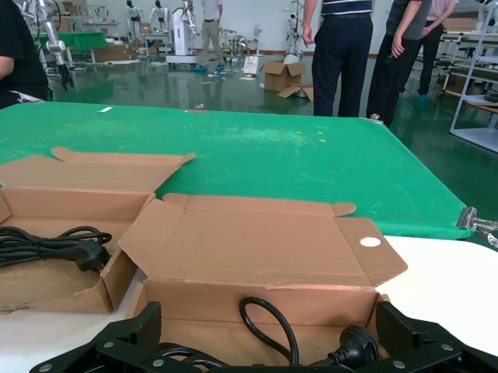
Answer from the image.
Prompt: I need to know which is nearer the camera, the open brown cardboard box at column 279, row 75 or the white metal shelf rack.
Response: white metal shelf rack

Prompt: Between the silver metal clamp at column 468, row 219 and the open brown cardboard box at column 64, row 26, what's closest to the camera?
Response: silver metal clamp

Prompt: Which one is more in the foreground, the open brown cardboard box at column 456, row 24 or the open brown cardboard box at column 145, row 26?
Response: open brown cardboard box at column 456, row 24

